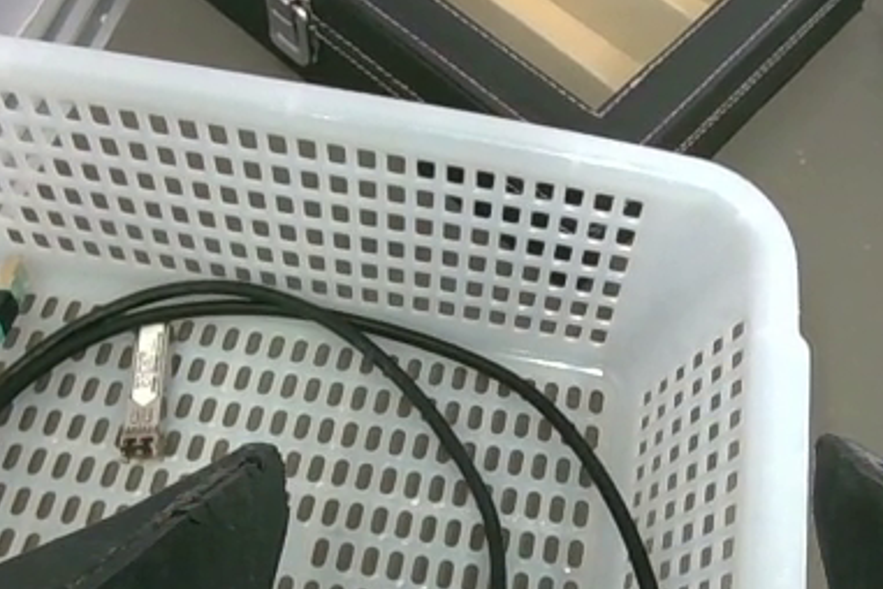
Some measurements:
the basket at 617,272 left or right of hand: right
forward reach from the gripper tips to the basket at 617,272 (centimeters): 15
